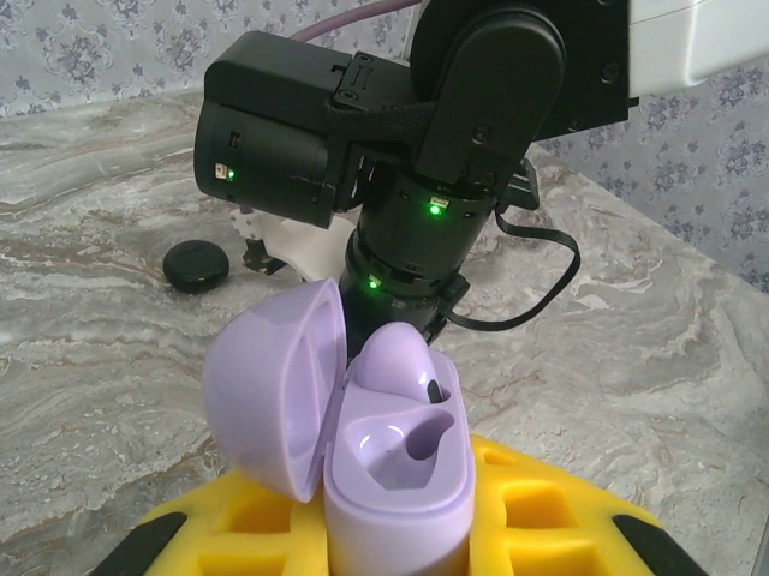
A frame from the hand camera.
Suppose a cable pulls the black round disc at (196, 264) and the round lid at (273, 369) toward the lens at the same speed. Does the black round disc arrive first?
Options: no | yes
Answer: no
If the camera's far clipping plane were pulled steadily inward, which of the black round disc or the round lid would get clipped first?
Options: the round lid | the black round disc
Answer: the black round disc
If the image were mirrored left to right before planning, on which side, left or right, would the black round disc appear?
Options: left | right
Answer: right
